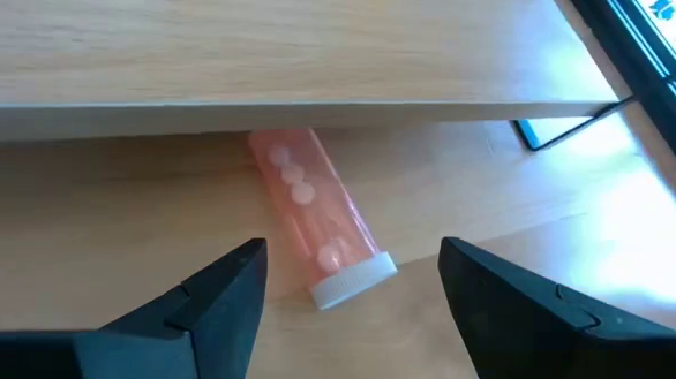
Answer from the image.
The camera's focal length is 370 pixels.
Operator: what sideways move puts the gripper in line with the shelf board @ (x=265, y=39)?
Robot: 2.4 centimetres left, roughly.
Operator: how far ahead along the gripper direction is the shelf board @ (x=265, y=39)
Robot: 2.0 centimetres ahead.
